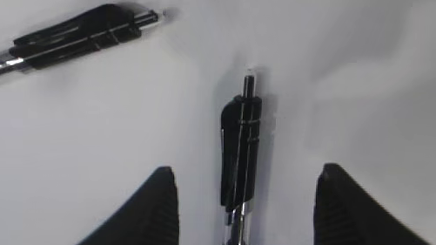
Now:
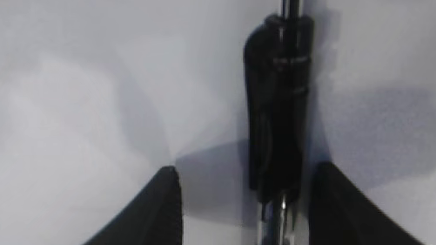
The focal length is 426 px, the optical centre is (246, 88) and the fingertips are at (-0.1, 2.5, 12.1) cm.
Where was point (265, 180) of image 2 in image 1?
[230, 199]
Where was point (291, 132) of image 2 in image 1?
[247, 164]
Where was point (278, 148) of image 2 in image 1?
[239, 174]
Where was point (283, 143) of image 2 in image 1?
[242, 170]
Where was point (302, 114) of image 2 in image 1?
[254, 153]
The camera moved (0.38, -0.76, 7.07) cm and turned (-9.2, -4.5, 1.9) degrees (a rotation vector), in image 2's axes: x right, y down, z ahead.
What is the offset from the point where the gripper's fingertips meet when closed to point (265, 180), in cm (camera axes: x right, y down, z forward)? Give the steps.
In image 1: (230, 199)
Lens distortion: small
With the camera's turn undone = (230, 199) rotated by (9.2, 4.5, -1.9) degrees = (266, 128)
Shift in y = 128 - 180 = -52 px
Pixels from centre = 128 - 88 = 40 px
Depth = (focal length * move down - pixels from centre * move ahead) / shift = (426 * (-0.76) - 40 * 7.07) / (-52) = (-323.76 - 282.8) / (-52) = -606.56 / (-52) = 11.7 cm
Right of the camera = (x - centre x) * depth / focal length = (265 - 246) * 11.7 / 426 = 0.5 cm
Down from the camera = (y - centre y) * depth / focal length = (180 - 88) * 11.7 / 426 = 2.5 cm
From the fingertips = (right, down, depth) - fingertips = (0.5, 2.5, 11.7) - (-0.1, 2.5, 12.1) = (0.6, 0.0, -0.4) cm
Between the fingers? yes
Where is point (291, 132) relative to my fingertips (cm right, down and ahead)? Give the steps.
In image 1: (247, 164)
Lens distortion: small
With the camera's turn undone = (247, 164) rotated by (9.2, 4.5, -1.9) degrees = (282, 94)
Shift in y = 94 - 132 = -38 px
Pixels from centre = 94 - 88 = 6 px
Depth = (focal length * move down - pixels from centre * move ahead) / shift = (426 * (-0.76) - 6 * 7.07) / (-38) = (-323.76 - 42.42) / (-38) = -366.18 / (-38) = 9.6 cm
Right of the camera = (x - centre x) * depth / focal length = (291 - 246) * 9.6 / 426 = 1.0 cm
Down from the camera = (y - centre y) * depth / focal length = (132 - 88) * 9.6 / 426 = 1.0 cm
From the fingertips = (right, down, depth) - fingertips = (1.0, 1.0, 9.6) - (-0.1, 2.5, 12.1) = (1.1, -1.5, -2.5) cm
Between the fingers? no
